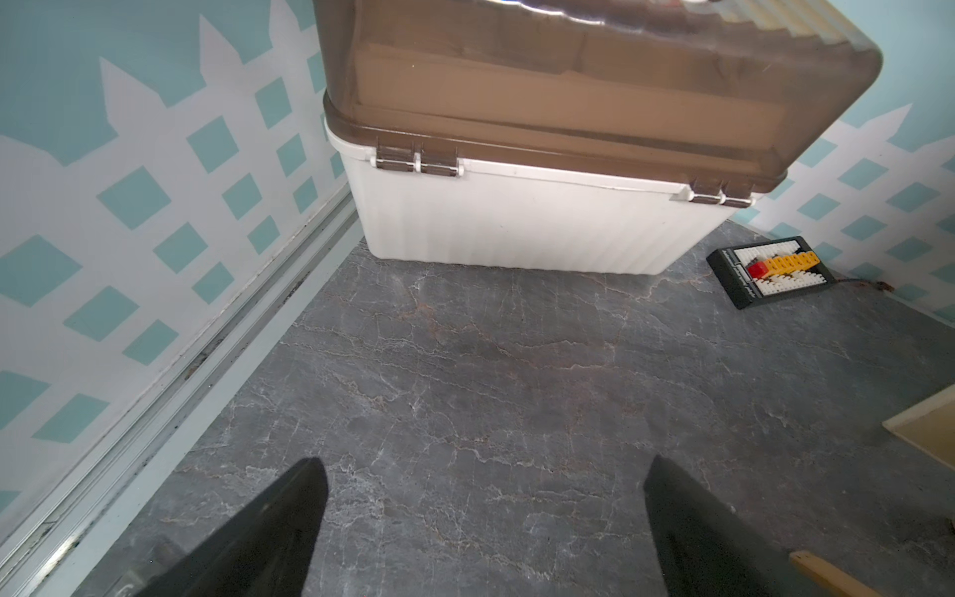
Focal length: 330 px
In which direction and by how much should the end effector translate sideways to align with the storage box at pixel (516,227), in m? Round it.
From here, 0.03 m to the right.
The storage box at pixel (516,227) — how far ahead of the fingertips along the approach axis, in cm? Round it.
Close to 20 cm.
